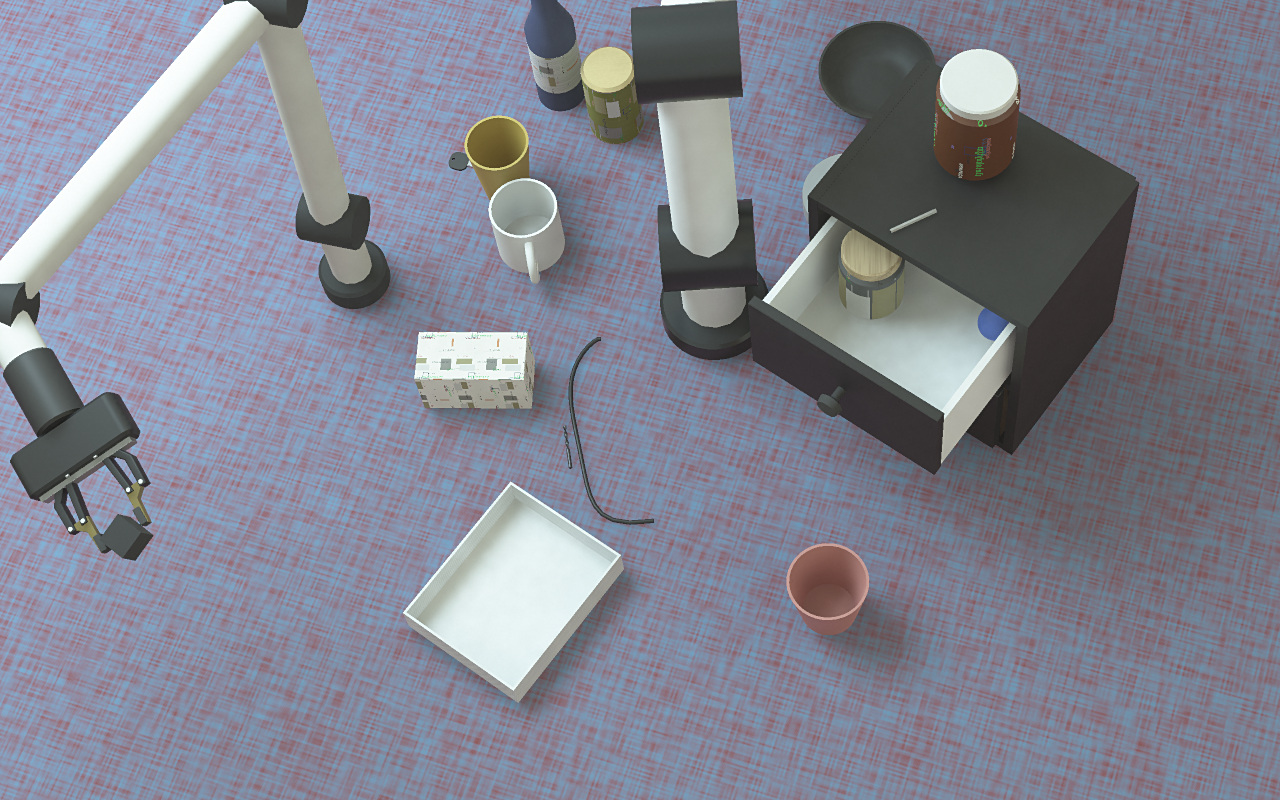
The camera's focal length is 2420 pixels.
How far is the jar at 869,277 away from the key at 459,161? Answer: 0.64 metres
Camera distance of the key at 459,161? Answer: 2.97 metres
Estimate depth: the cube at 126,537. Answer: 2.36 metres
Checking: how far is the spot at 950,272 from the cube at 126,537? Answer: 0.87 metres
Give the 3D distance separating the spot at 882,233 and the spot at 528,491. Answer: 0.53 metres
